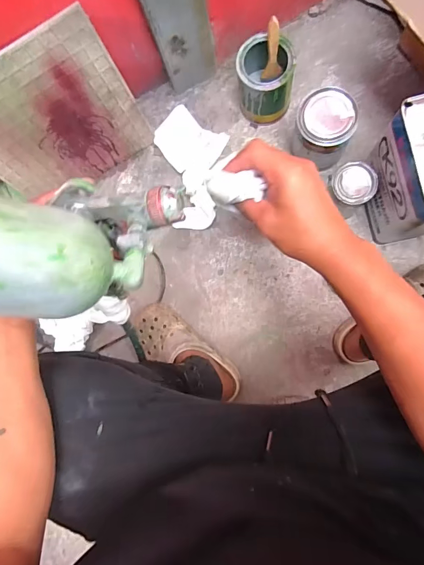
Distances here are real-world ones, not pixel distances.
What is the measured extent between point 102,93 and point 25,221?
53.6 centimetres

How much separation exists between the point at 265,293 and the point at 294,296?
59 millimetres

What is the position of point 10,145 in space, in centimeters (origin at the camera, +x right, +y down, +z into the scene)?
(-35.9, -24.4, 65.1)

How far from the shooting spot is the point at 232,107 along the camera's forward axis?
773 millimetres

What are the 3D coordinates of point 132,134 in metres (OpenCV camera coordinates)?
(-0.163, -0.302, 0.746)

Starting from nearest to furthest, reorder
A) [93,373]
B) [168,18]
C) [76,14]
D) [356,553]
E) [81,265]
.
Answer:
[81,265] < [356,553] < [93,373] < [76,14] < [168,18]

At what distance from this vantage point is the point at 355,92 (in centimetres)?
75.2

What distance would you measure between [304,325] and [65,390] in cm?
49.5

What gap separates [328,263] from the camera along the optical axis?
312 millimetres

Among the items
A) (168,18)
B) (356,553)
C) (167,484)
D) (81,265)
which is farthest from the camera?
(168,18)

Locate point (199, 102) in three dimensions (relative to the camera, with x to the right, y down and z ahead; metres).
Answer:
(-0.028, -0.387, 0.786)

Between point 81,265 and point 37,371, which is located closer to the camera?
point 81,265

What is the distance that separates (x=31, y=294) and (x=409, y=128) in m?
0.51

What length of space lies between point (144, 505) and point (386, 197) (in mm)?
562

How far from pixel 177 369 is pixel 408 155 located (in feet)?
1.51

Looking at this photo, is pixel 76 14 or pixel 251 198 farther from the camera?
pixel 76 14

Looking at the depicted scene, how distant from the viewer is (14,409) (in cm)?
31.2

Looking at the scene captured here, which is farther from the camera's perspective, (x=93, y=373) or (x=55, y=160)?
(x=55, y=160)

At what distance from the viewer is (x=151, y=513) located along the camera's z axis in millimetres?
304

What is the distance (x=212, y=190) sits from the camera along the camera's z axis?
0.34 meters

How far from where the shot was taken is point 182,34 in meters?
0.63

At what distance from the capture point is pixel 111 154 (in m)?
0.77

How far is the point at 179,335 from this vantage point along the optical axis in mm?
714
